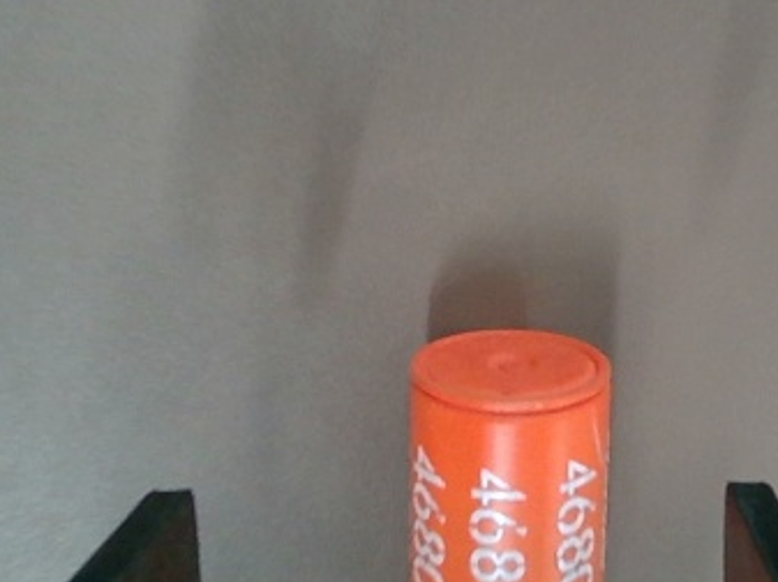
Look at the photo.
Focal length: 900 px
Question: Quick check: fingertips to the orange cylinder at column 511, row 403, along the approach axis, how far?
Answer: 1.0 inches

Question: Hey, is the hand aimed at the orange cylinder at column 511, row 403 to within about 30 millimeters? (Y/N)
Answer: Y

